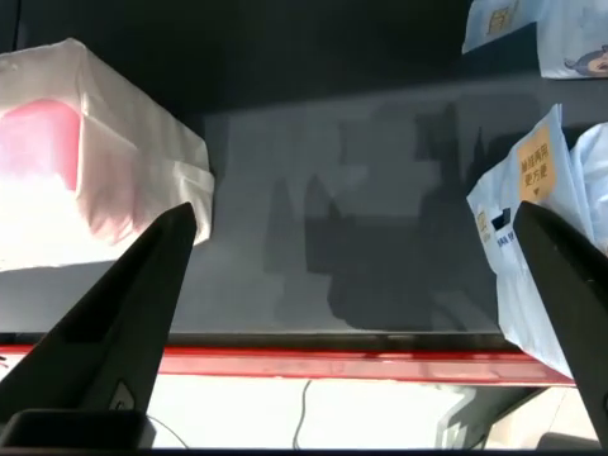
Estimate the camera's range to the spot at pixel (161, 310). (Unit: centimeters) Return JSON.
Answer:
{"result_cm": 11.3}
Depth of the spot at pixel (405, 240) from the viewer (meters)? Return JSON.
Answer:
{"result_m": 0.212}
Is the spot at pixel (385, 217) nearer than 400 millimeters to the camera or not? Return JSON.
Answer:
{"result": true}
